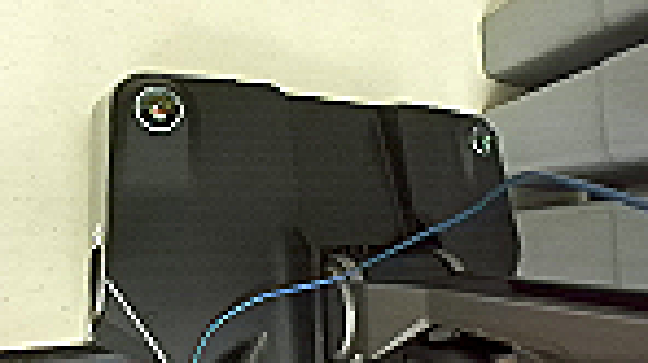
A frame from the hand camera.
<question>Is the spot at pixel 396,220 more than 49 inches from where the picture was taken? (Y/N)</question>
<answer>N</answer>
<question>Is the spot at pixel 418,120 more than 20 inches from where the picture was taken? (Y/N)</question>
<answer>Y</answer>
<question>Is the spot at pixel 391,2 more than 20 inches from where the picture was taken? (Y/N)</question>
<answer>Y</answer>
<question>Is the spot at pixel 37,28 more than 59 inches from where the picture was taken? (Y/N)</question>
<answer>N</answer>
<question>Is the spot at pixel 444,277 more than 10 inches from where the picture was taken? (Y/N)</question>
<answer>Y</answer>
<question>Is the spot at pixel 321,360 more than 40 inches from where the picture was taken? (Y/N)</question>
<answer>N</answer>
